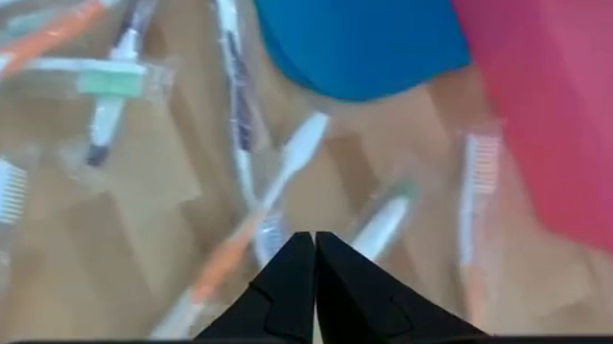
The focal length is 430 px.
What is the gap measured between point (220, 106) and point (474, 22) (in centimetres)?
14.2

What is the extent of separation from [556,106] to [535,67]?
0.077ft

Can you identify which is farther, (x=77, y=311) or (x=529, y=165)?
(x=529, y=165)

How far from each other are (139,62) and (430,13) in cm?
15.2

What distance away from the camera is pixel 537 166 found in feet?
0.751

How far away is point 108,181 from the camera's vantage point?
0.214 metres

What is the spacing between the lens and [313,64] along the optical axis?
8.86 inches

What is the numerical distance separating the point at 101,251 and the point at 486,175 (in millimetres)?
202

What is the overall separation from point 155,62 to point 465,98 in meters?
0.165

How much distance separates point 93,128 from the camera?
0.699 ft

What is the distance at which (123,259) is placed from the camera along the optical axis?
0.693ft

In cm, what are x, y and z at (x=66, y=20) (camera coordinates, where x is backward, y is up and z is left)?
(-19.5, 7.1, 11.3)

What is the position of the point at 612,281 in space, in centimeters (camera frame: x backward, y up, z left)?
(-23.1, -5.8, -16.0)

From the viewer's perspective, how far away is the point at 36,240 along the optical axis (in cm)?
20.9

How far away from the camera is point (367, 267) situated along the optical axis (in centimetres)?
8.5

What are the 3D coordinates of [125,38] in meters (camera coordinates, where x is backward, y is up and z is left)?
(-0.214, 0.068, 0.093)

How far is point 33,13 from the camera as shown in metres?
0.206

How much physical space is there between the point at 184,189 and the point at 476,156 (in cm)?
15.1

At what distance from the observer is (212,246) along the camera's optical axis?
216mm
